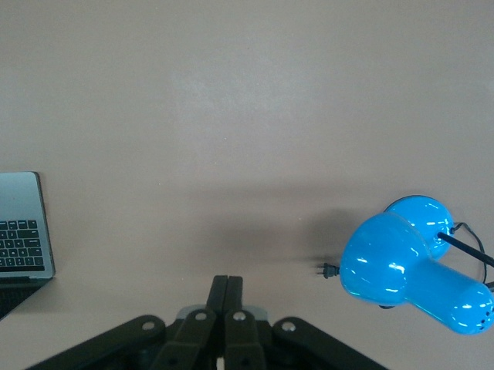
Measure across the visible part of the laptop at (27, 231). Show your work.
Real size ~ 22.6 cm
Edges: (27, 172), (27, 297)
Apparent size = 297 - 172 = 125 px
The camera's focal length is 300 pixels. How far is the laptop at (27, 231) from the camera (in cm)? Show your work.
Depth = focal length * real size / apparent size = 300 * 22.6 / 125 = 54.2 cm
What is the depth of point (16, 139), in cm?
54.2
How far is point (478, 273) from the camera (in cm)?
57.1
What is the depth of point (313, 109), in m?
0.522
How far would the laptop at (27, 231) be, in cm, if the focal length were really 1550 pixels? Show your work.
Depth = focal length * real size / apparent size = 1550 * 22.6 / 125 = 280.2 cm
